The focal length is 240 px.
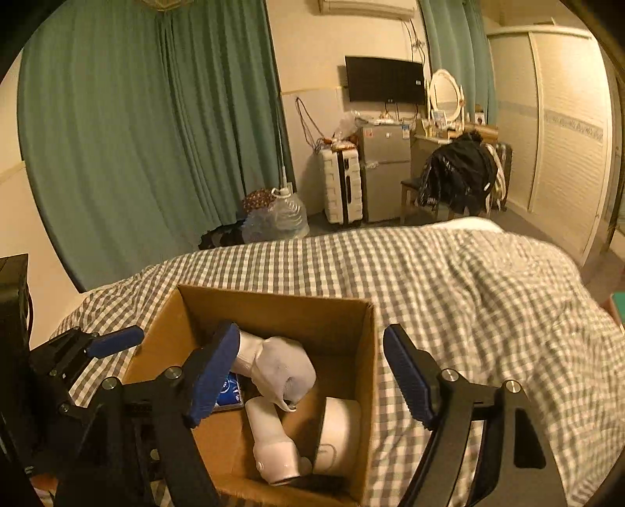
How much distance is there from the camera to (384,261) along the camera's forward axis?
405mm

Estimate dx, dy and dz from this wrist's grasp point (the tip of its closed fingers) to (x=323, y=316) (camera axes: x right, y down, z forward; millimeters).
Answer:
(11, 20, 115)

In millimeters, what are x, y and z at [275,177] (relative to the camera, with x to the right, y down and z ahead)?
(-341, -800, 2165)

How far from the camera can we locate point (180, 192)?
170.5 centimetres

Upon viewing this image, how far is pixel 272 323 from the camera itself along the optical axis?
259mm

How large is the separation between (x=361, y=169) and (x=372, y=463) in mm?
1867

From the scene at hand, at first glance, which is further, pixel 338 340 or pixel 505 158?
pixel 505 158

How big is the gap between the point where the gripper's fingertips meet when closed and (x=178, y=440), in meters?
0.093

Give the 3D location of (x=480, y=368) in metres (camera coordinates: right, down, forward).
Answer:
(0.212, 0.134, 0.228)

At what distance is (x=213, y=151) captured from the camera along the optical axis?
1.906 meters

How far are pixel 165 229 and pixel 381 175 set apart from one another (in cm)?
163.0

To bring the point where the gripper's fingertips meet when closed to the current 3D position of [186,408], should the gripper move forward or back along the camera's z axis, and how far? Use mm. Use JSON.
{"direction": "back", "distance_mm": 70}

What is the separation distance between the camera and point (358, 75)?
5.197ft

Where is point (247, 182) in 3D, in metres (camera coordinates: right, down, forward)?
(-0.616, -0.761, 2.175)

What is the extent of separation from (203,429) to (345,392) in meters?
0.173

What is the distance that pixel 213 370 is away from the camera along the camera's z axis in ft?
0.274

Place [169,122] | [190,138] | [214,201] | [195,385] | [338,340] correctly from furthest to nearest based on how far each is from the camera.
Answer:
[214,201]
[190,138]
[169,122]
[338,340]
[195,385]

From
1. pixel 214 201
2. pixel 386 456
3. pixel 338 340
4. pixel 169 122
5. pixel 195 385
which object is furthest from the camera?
pixel 214 201

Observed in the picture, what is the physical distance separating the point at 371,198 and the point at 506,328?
173.5cm

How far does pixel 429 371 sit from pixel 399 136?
6.397 feet

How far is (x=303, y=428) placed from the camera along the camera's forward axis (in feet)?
0.692

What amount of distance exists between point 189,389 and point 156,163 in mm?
1795

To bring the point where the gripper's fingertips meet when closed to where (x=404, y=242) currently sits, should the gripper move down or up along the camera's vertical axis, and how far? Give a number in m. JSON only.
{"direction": "up", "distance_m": 0.073}

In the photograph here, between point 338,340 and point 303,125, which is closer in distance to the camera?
point 338,340

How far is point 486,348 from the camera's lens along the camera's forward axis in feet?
0.794

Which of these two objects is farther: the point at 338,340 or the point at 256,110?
the point at 256,110

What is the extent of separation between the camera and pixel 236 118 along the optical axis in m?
1.809
